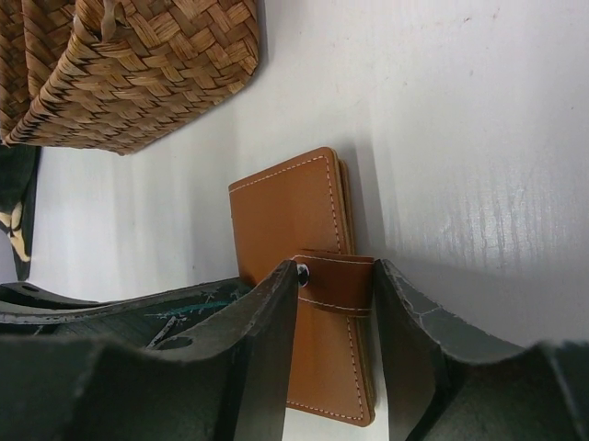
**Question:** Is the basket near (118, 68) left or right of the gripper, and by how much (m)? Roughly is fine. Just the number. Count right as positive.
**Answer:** -0.09

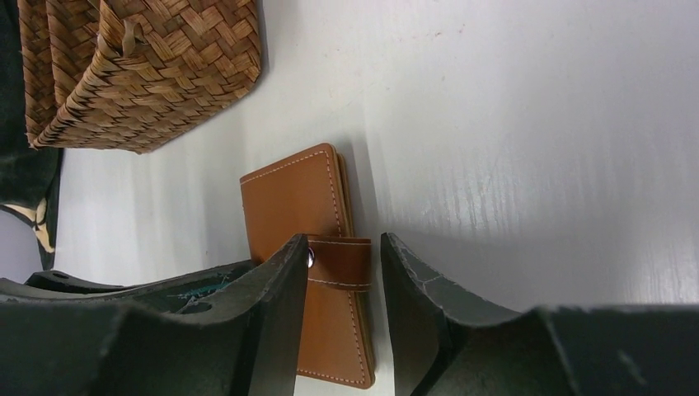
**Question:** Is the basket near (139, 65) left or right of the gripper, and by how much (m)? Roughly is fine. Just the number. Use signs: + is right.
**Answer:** -0.09

